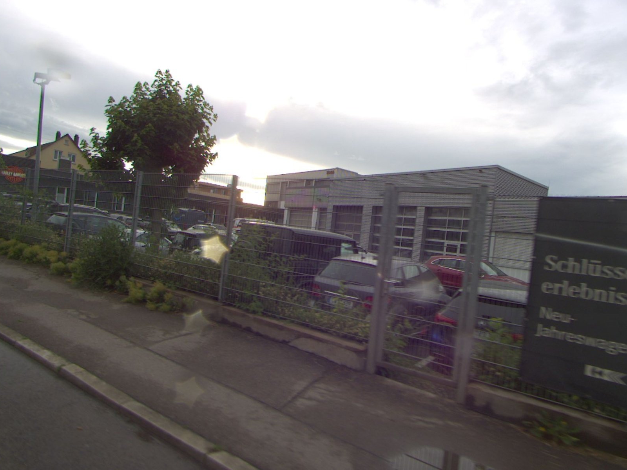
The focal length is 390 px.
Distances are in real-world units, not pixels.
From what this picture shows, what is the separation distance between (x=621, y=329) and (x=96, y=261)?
7.71 metres

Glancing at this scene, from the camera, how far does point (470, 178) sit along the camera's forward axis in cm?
2264

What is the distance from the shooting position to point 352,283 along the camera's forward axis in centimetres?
473

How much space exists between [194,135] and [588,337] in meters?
10.5

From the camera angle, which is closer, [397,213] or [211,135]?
[397,213]

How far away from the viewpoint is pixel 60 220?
9.06 m

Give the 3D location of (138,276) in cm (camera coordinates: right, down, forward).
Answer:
(-325, 74, 739)

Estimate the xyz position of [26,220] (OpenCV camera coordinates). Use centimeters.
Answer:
(-731, -35, 1033)

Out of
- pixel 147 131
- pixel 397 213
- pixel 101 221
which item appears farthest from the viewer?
pixel 147 131

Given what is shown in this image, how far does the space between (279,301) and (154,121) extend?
6803 millimetres

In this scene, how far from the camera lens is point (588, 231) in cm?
330

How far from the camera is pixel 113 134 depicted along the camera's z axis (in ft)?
35.5

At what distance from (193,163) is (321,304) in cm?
705

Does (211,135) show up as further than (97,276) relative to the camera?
Yes

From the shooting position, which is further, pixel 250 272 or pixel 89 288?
pixel 89 288

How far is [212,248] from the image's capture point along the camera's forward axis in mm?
6697

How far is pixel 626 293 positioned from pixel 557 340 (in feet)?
2.19

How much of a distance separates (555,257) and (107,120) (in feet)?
34.5

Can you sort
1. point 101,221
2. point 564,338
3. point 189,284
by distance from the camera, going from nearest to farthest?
point 564,338 < point 189,284 < point 101,221

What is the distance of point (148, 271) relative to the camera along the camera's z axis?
736cm

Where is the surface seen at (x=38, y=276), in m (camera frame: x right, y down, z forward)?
(-5.31, 0.78, 7.77)

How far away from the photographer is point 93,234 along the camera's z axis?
8.88m

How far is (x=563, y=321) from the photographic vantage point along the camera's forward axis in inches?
132
